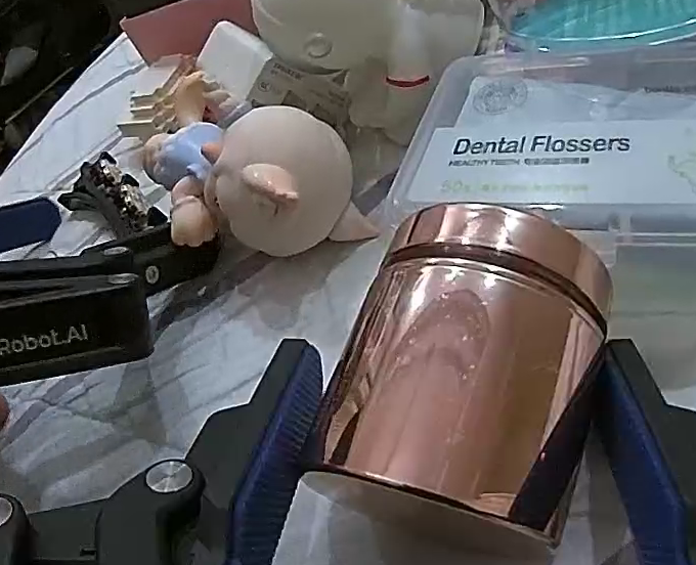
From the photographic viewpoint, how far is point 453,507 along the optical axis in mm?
86

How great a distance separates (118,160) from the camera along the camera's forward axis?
0.860 feet

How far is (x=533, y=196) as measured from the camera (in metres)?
0.12

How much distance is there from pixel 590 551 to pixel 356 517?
47mm

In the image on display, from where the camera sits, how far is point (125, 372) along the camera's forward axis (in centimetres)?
17.8

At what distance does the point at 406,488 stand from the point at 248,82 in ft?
0.47

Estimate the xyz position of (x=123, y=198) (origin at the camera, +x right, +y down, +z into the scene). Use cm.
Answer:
(-8.0, -2.8, 21.4)

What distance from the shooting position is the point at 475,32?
171 mm

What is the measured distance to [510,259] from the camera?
0.10 m

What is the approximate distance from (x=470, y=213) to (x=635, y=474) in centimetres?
5.1

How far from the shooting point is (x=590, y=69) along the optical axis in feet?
0.44

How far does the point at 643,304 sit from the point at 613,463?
0.134 ft

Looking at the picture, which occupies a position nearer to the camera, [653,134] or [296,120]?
[653,134]

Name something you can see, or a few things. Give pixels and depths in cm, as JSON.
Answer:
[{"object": "copper tin", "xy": [465, 366], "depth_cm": 9.4}, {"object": "dental flosser box", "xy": [619, 150], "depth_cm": 11.4}]

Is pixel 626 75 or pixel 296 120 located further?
pixel 296 120

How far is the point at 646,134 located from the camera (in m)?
0.11

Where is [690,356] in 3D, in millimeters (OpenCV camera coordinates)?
(67, 17, 113)
